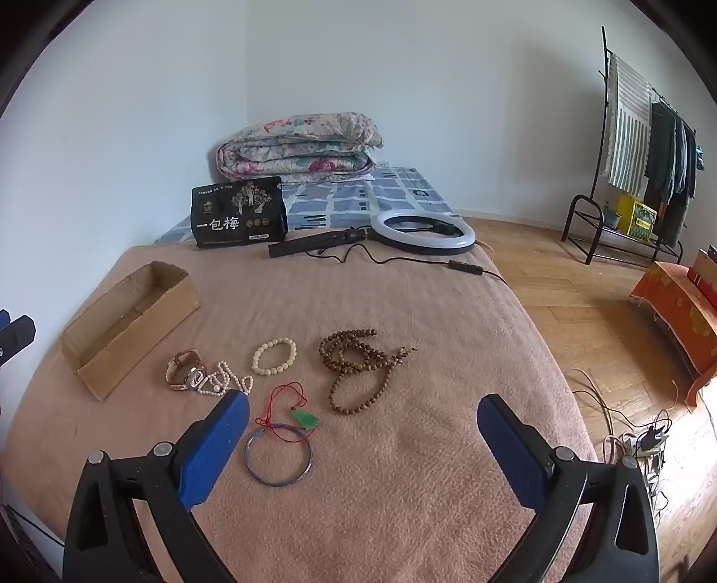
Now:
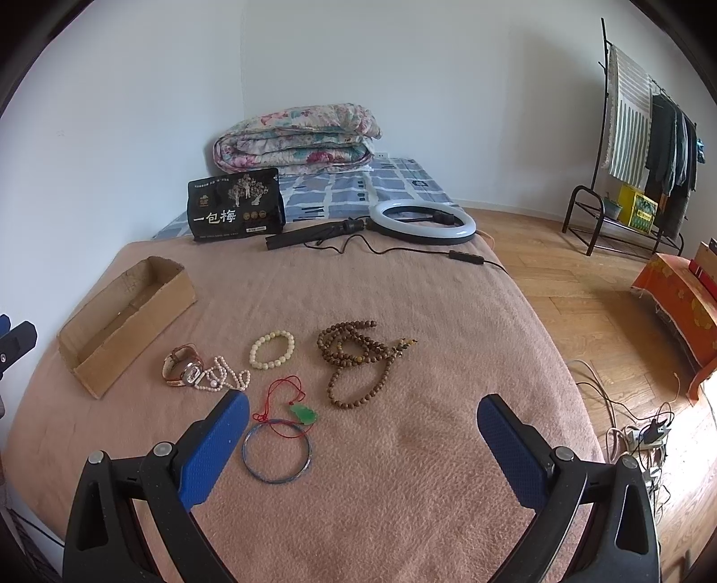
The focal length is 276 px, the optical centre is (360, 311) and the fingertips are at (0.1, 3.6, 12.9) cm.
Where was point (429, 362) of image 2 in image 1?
[428, 370]
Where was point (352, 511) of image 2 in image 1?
[351, 514]
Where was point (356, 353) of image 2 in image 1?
[357, 361]
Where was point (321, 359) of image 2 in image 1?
[323, 366]
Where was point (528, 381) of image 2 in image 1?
[525, 389]
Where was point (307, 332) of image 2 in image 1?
[309, 339]
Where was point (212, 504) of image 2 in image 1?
[214, 506]
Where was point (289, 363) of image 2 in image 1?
[291, 369]
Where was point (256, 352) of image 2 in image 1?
[259, 358]
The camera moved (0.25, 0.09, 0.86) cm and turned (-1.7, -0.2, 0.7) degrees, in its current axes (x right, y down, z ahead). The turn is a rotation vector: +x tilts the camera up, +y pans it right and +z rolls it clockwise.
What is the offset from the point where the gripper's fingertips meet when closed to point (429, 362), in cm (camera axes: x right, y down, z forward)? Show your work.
Match in image 1: (428, 370)
Lens distortion: small
With the camera's turn undone = (428, 370) rotated by (1.7, 0.2, -0.7) degrees = (429, 361)
Disparity in y = 361 − 362 = -1 px, too small to triangulate
Depth by eye ≈ 31.6 cm
Right of the camera ≈ 8.2 cm
Down from the camera ≈ 6.0 cm
From the fingertips = (right, down, depth) − fingertips = (8.2, 6.0, 31.6) − (0.1, 3.6, 12.9) = (8.1, 2.4, 18.7) cm
Between the fingers? no
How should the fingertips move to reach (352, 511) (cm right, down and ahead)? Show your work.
Match in image 1: (351, 514)
Lens distortion: too large to triangulate
Depth by eye ≈ 19.0 cm
Right of the camera ≈ -0.7 cm
Down from the camera ≈ 17.1 cm
From the fingertips = (right, down, depth) − fingertips = (-0.7, 17.1, 19.0) − (0.1, 3.6, 12.9) = (-0.8, 13.5, 6.1) cm
Between the fingers? no
